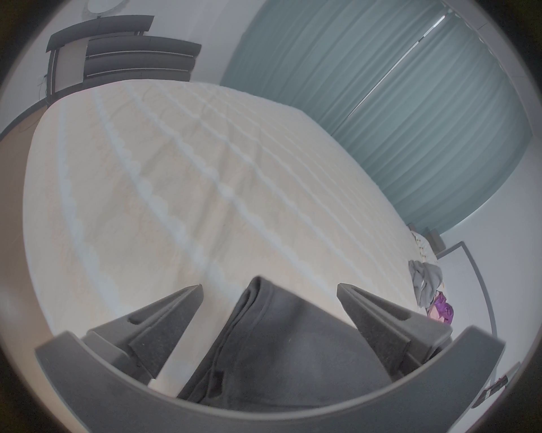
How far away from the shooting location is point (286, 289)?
0.473 feet

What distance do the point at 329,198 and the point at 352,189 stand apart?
0.758ft

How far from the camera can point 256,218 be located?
0.178 meters

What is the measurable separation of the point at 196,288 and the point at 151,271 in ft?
0.142

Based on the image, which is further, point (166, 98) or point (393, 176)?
point (393, 176)

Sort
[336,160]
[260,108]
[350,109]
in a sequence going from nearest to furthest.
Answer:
1. [260,108]
2. [336,160]
3. [350,109]

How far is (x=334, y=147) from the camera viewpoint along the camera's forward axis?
0.794 meters

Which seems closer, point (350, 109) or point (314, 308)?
point (314, 308)

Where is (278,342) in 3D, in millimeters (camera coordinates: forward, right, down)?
(107, 7, 114)

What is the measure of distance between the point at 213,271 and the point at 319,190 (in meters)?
0.270

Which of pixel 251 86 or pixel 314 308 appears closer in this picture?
pixel 314 308

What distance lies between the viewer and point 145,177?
0.409 ft

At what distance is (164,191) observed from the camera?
13.1 centimetres

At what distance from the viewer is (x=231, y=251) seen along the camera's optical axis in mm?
140

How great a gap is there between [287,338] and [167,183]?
7.81 inches

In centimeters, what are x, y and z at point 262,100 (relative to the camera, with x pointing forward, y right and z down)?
(57.8, -3.5, -54.5)

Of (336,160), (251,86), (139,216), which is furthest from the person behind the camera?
(251,86)

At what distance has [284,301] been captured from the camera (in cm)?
13.3

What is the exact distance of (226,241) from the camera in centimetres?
14.2

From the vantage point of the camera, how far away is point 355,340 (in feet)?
0.468

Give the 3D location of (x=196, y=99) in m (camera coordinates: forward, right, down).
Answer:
(0.274, -0.178, -0.286)

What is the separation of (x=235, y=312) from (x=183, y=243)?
75 millimetres

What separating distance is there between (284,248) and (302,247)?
3.3cm
